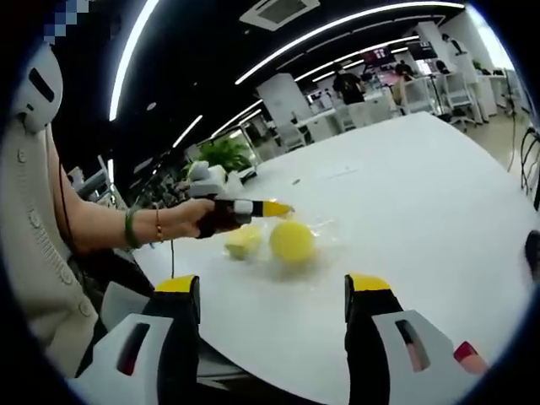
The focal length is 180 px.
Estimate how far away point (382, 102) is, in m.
2.213
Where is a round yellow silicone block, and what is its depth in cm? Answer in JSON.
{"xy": [291, 238], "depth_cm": 30.9}
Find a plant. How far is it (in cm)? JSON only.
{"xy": [224, 152], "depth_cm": 89.6}
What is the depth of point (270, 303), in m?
0.266
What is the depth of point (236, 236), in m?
0.456
